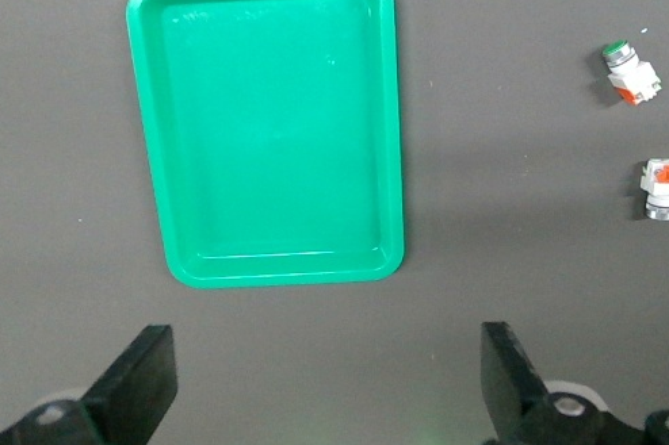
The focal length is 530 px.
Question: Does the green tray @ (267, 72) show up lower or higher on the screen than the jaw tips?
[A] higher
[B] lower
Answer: [A] higher

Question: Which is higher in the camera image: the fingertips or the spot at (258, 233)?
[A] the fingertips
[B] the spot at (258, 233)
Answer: [B] the spot at (258, 233)

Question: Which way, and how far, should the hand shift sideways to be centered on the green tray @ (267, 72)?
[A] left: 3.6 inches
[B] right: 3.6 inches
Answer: [A] left: 3.6 inches

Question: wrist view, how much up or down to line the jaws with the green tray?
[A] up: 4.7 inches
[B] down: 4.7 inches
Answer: [A] up: 4.7 inches

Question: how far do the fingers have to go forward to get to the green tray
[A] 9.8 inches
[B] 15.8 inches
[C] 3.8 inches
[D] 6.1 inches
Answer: [B] 15.8 inches

